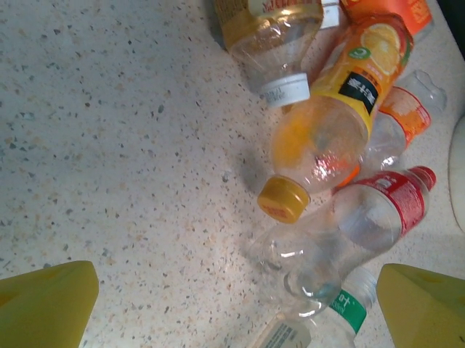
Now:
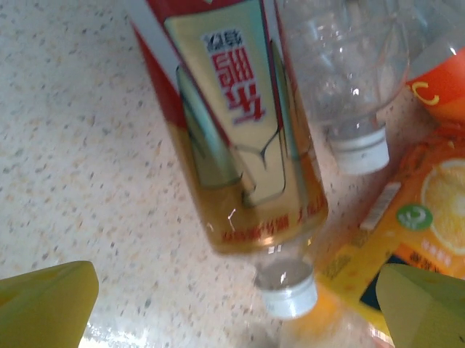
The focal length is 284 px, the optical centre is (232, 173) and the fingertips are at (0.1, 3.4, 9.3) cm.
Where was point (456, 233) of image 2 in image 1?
[383, 62]
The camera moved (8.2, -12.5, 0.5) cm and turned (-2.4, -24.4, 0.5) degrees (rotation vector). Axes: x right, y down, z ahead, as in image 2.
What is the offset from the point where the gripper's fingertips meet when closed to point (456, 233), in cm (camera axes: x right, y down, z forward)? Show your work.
Match in image 1: (383, 62)
Lens distortion: small
Corrected for the turn = (383, 62) rotated by (2.4, 24.4, -0.5) degrees = (607, -9)
Disparity in y = -9 - 233 = -242 px
Pixels from centre = -9 - 173 = -182 px
Depth = (focal length * move down - pixels from centre * move ahead) / disparity = (284 * (-12.5) - (-182) * 0.5) / (-242) = (-3550 - (-91)) / (-242) = -3459 / (-242) = 14.3 cm
Right of the camera: about 11.5 cm
Down from the camera: about 3.1 cm
Offset = (right, down, depth) - fingertips = (11.5, 3.1, 14.3) - (0.1, 3.4, 9.3) = (11.4, -0.3, 5.0) cm
Between the fingers? no
